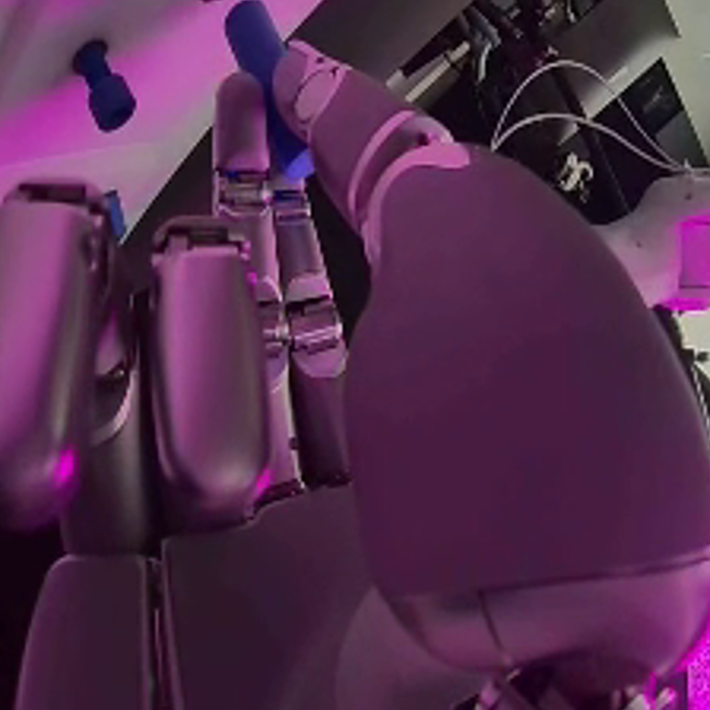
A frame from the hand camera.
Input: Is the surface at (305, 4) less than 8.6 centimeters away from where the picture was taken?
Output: No
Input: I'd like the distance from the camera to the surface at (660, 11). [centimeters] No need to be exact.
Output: Around 95 centimeters
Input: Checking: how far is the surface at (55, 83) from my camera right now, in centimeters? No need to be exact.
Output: Around 10 centimeters
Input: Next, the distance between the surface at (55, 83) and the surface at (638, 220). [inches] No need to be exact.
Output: Around 19 inches
